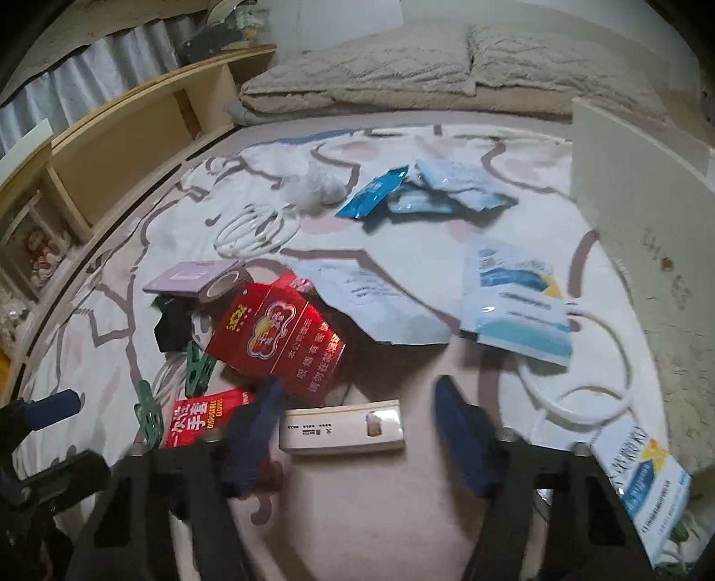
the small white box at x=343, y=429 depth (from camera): 10.7 cm
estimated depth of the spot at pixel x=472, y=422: 7.9 cm
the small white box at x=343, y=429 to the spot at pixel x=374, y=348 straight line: 5.6 cm
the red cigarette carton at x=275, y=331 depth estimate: 14.5 cm
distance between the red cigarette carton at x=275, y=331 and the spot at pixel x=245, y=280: 5.8 cm
